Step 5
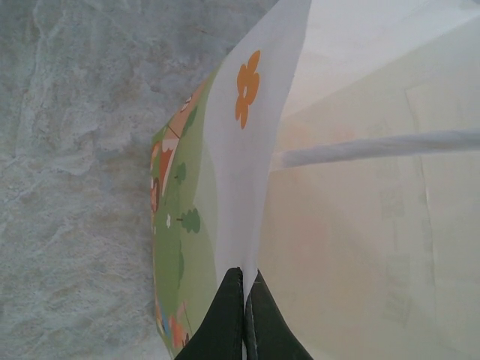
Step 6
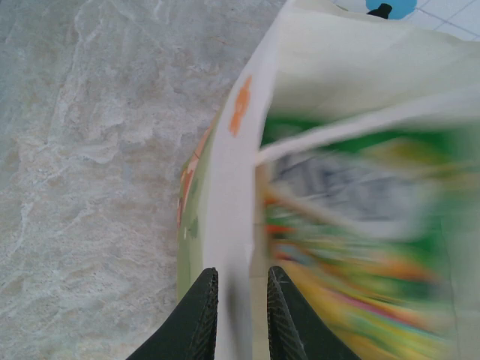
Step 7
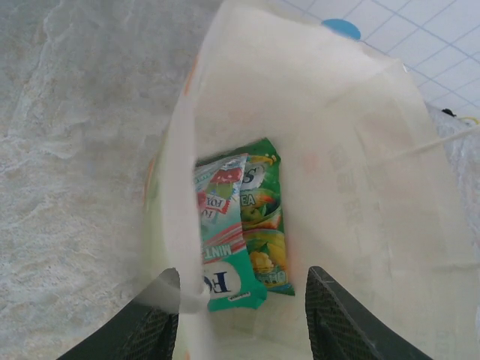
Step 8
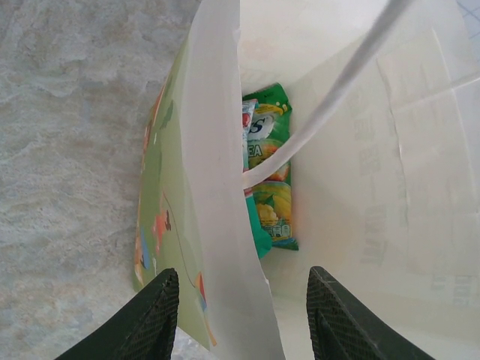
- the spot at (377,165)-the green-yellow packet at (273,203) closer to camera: The spot at (377,165)
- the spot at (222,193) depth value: 10.4 cm
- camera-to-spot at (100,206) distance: 30.6 cm
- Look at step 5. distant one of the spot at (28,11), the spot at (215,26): The spot at (215,26)
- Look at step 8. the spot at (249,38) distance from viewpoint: 20.8 cm
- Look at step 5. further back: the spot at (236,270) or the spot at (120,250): The spot at (120,250)
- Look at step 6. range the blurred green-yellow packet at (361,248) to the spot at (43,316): 29.9 cm
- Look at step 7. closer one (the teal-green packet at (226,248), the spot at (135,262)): The teal-green packet at (226,248)
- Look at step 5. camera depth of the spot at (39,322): 28.0 cm
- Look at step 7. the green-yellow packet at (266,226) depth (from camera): 30.1 cm
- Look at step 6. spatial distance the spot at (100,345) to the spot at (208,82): 32.7 cm
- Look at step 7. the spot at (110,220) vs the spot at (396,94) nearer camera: The spot at (396,94)
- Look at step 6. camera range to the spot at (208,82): 38.9 cm
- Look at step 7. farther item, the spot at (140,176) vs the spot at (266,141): The spot at (140,176)
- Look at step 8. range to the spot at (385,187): 21.4 cm
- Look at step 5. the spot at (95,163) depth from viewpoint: 31.4 cm
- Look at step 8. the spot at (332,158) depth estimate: 25.7 cm
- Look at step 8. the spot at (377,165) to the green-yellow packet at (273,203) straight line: 10.2 cm
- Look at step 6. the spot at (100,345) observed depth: 29.2 cm
